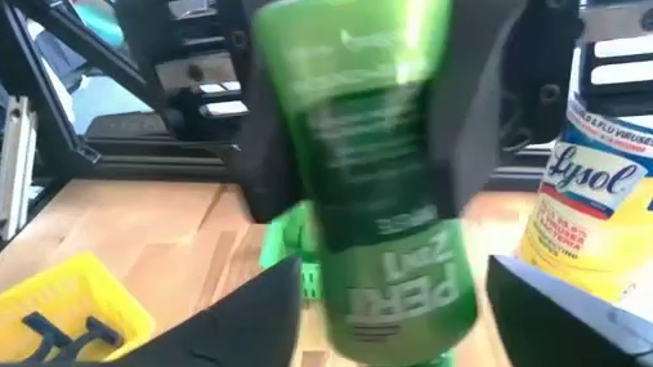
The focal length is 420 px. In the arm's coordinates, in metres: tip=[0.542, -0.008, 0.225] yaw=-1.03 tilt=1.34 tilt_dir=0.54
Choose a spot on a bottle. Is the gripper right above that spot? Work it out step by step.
Bottle: pixel (374, 186)
Where the gripper would land: (402, 268)
Offset right in the image ~ -0.009 m
Offset up in the image ~ -0.007 m (measured parallel to the ground, though from here the point appears above the landing spot)
Image right, in the arm's axes = (cos(yaw), sin(yaw)) = (cos(-1.03), sin(-1.03)) = (0.515, -0.857)
Image up, in the arm's axes = (-sin(yaw), cos(yaw)) = (0.857, 0.515)
Move = offset right * image right + offset up * image up = -0.009 * (0.515, -0.857) + (-0.007) * (0.857, 0.515) = (-0.011, 0.004) m
Target = tip + move = (0.542, -0.008) + (-0.011, 0.004) = (0.531, -0.004) m
Length of the move = sqrt((-0.011)**2 + 0.004**2) = 0.012 m
Lined up (within 0.02 m)? 0.012 < 0.02, so yes
